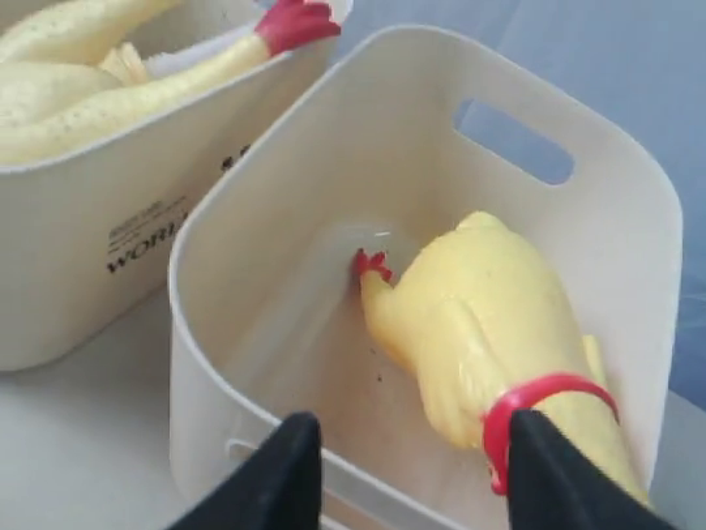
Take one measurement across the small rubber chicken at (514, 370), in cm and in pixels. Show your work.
Real span: about 6.6 cm
Edges: (430, 420), (580, 333)
Span in the image = sqrt((580 - 430)^2 + (420 - 333)^2) = 173 px
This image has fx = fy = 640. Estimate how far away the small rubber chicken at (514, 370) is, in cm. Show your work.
Distance from the camera = focal length * real span / span in the image = 640 * 6.6 / 173 = 24.4 cm
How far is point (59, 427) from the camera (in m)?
0.301
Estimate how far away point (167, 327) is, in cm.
34.8
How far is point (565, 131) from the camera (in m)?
0.359
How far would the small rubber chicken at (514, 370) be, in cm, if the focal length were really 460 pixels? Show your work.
Distance from the camera = focal length * real span / span in the image = 460 * 6.6 / 173 = 17.5 cm
